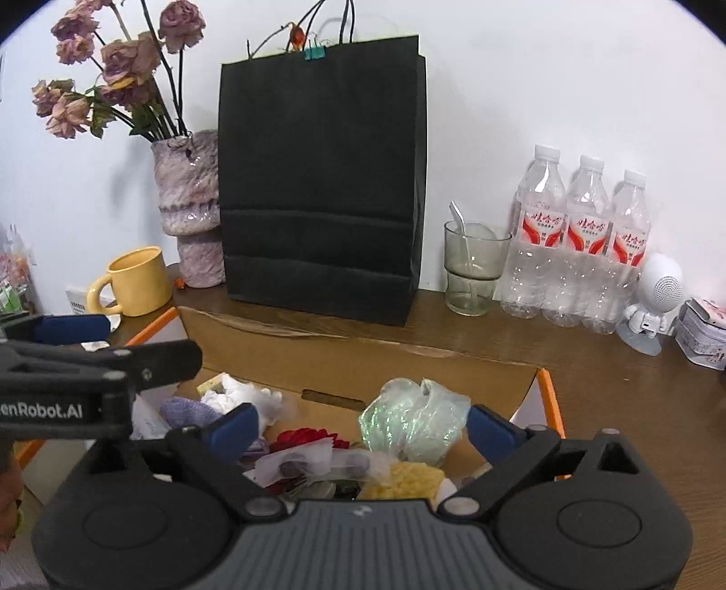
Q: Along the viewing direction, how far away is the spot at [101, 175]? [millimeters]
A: about 567 mm
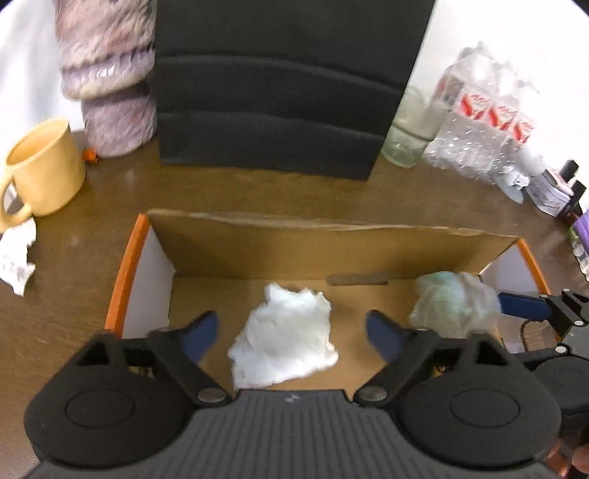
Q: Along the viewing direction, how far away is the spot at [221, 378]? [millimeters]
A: about 167 mm
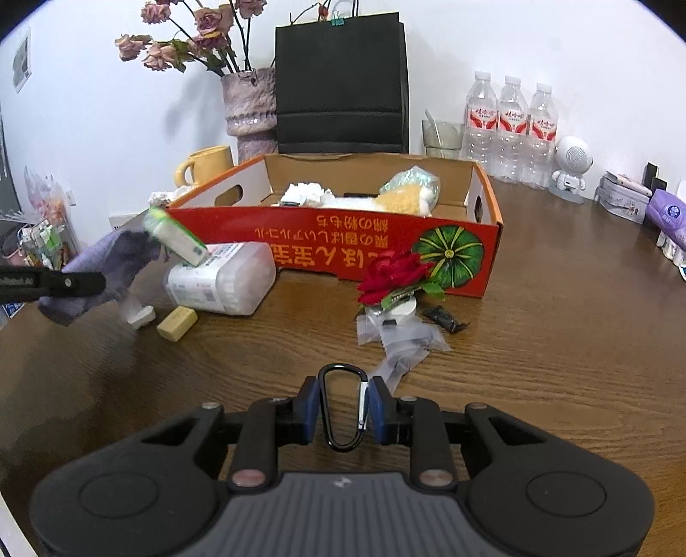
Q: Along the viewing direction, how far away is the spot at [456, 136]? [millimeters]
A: about 538 mm
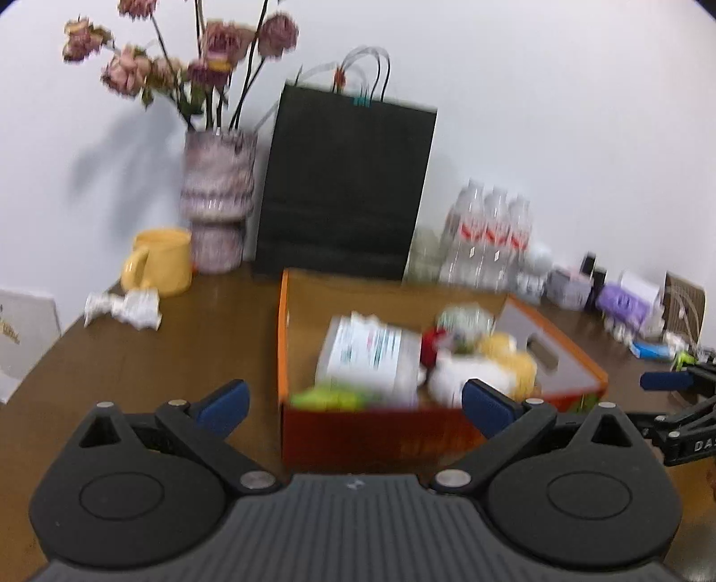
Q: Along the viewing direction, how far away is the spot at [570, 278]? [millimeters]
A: about 696 mm
